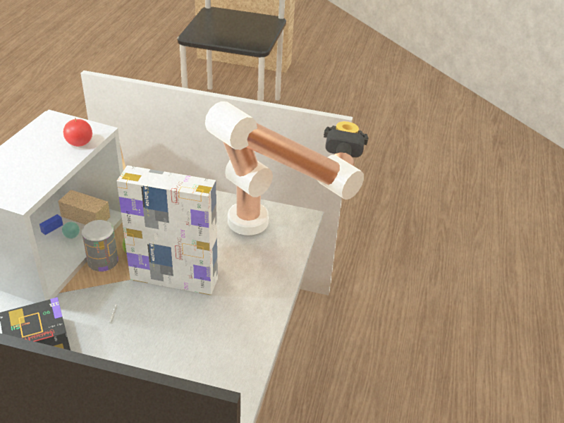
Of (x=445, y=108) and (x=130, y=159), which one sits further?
(x=445, y=108)

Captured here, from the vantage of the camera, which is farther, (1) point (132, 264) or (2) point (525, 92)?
(2) point (525, 92)

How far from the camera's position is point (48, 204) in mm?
1786

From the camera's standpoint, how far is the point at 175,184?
1.43m

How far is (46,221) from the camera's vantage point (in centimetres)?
170.8

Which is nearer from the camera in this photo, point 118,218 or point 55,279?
point 55,279

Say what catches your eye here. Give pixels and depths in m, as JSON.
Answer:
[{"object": "box", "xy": [83, 208], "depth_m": 1.712}, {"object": "block", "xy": [51, 224], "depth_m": 1.705}]

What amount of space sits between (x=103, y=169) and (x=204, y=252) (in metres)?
0.40

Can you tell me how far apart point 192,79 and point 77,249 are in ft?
7.32

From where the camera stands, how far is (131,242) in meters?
1.54

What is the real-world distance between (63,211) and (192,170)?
2.087 feet

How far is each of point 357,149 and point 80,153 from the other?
73.0 cm

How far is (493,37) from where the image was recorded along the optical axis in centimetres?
353.7

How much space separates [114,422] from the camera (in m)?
1.18

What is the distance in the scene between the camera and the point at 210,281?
156.4cm

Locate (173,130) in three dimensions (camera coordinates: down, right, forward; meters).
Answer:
(-0.268, -0.359, 2.222)

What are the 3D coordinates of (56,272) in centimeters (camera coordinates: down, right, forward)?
(14.6, -54.2, 160.7)

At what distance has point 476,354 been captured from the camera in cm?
232.8
